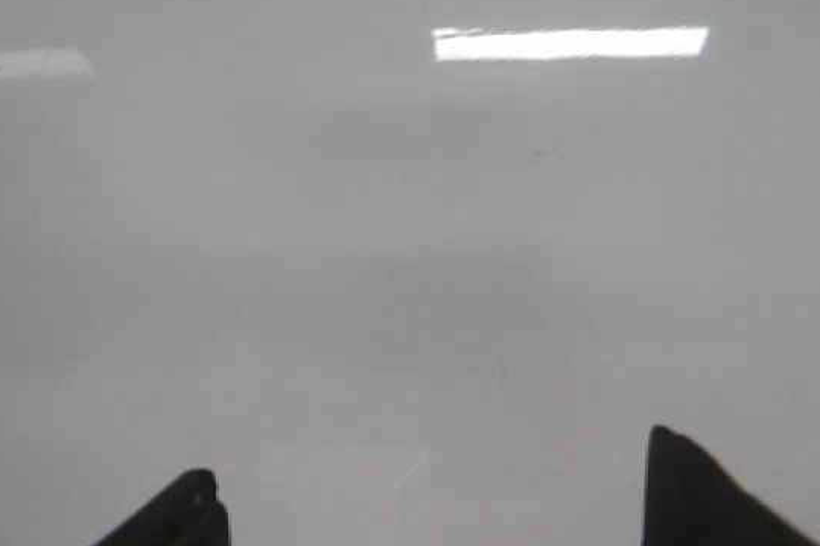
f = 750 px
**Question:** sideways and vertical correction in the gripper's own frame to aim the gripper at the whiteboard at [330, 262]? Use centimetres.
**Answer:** left 4.8, then down 2.8

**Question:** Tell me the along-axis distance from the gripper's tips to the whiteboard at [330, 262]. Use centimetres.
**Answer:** 23.1

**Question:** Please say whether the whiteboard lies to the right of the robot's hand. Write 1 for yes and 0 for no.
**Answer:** 0

